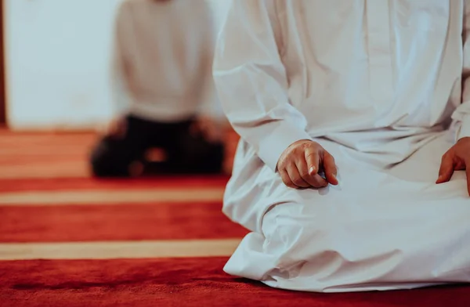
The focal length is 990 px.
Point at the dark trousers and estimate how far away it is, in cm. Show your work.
Pixel: (157, 138)
Opposite edges: (92, 152), (223, 150)
Size in the image = sqrt((223 - 92)^2 + (152 - 150)^2) = 131 px
Real size: about 56.0 cm
Depth = focal length * real size / size in the image = 990 * 56.0 / 131 = 423.2 cm
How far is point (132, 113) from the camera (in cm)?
424.9
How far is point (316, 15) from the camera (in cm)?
257.9
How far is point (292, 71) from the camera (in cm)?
261.2
